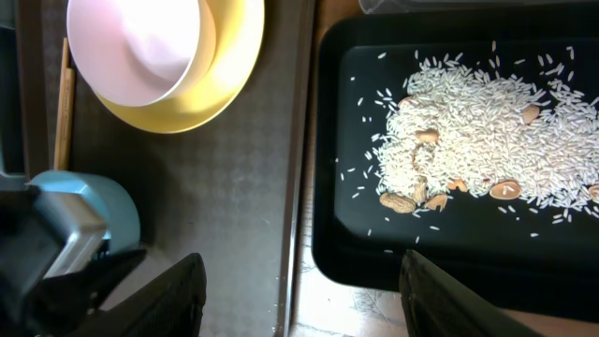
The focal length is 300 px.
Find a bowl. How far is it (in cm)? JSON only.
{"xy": [142, 41], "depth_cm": 27.5}
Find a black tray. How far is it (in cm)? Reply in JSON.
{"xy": [533, 274], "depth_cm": 22.3}
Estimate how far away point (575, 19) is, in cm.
18.5
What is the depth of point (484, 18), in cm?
19.2
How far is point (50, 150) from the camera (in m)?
0.323
